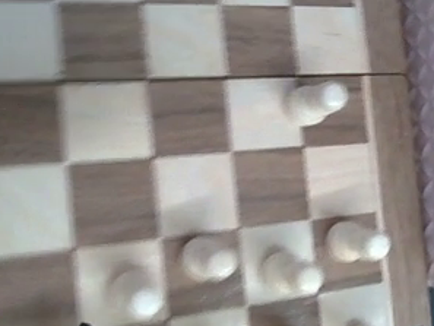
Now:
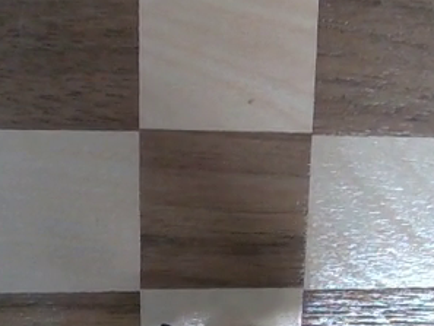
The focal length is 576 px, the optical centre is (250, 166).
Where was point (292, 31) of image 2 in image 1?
out of view
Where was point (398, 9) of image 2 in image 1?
[12, 100]
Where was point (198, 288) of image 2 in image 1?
out of view
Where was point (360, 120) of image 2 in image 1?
out of view
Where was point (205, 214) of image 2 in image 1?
out of view
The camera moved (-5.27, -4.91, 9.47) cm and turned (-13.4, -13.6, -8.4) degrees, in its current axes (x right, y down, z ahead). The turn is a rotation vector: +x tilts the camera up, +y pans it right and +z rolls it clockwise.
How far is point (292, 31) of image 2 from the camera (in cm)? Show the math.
Match in image 1: out of view, so can't triangulate
Depth ≈ 9.9 cm
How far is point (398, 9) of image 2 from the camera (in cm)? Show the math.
Match in image 1: (12, 100)
Lens distortion: small
Corrected for the turn = (12, 100) rotated by (13.4, 13.6, 8.4) degrees = (173, -59)
Parallax in x = 173 − 398 = -225 px
Pixels from centre = 173 − 250 = -77 px
Depth = (focal length × move right − pixels from centre × move ahead) ÷ parallax = (576 × (-5.27) − (-77) × 9.47) ÷ (-225) = (-3035.52 − (-729.19)) ÷ (-225) = -2306.33 ÷ (-225) = 10.3 cm
